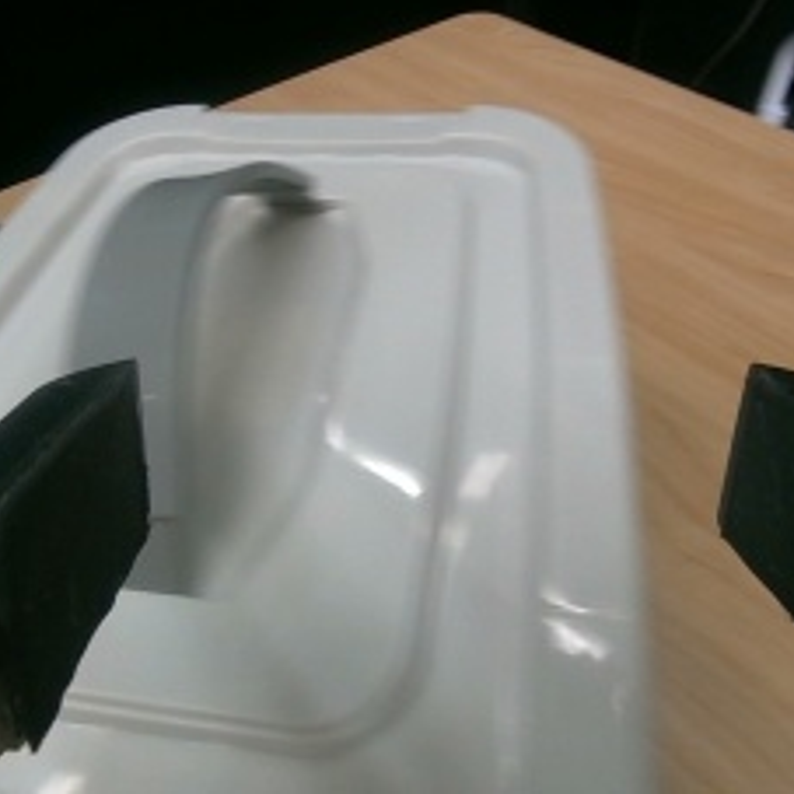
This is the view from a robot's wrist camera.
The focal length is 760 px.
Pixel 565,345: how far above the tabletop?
4.9 inches.
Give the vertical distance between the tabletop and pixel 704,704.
0.0 inches.
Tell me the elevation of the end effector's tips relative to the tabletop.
6.6 inches.
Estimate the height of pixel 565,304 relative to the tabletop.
5.0 inches.
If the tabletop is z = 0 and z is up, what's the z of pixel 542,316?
4.9 inches.
